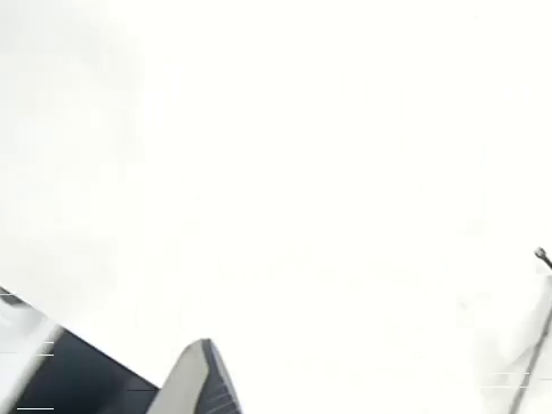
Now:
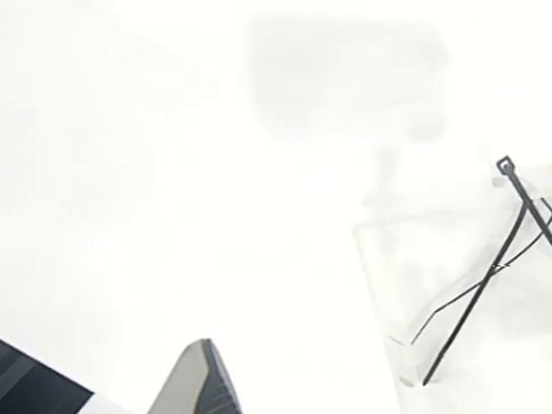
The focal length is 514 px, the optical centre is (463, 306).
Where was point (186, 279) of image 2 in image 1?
[335, 368]
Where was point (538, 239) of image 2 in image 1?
out of view
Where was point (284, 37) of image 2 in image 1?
[396, 205]
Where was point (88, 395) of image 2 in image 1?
out of view
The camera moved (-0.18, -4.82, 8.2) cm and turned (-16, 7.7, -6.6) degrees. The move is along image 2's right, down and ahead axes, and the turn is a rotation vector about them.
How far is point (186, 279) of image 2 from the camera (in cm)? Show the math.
Match in image 1: (335, 368)
Lens distortion: small
Without the rotation = (335, 368) rotated by (16, -7.7, 6.6) degrees = (259, 203)
Shift in y = 203 − 279 = -76 px
Pixels from centre = 203 − 306 = -103 px
Depth = (focal length × move down − pixels from centre × move ahead) ÷ shift = (514 × (-4.82) − (-103) × 8.2) ÷ (-76) = (-2477.48 − (-844.6)) ÷ (-76) = -1632.88 ÷ (-76) = 21.5 cm
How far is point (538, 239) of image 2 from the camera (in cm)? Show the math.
Match in image 1: out of view, so can't triangulate
Estimated depth ≈ 21.4 cm
